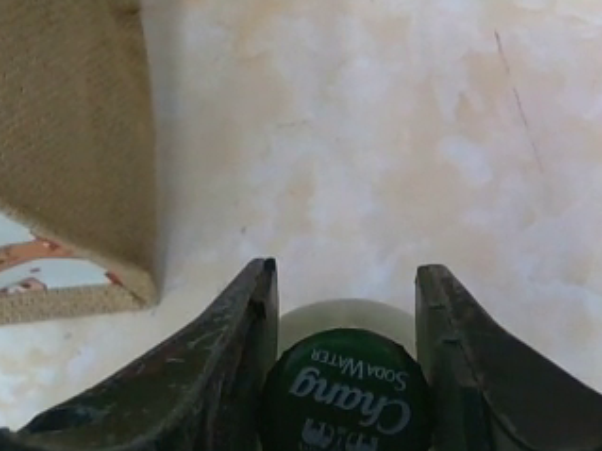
<question>What's the z-distance of the spot at (161, 53) from the camera?</question>
<answer>Its depth is about 32.4 cm.</answer>
<question>Of the spot at (276, 151) and the spot at (365, 357), which is a longer way from the camera?</question>
<answer>The spot at (276, 151) is further.</answer>
<question>Is distance camera to the spot at (123, 278) smaller than 37 cm? Reply YES or NO.</question>
<answer>YES.</answer>
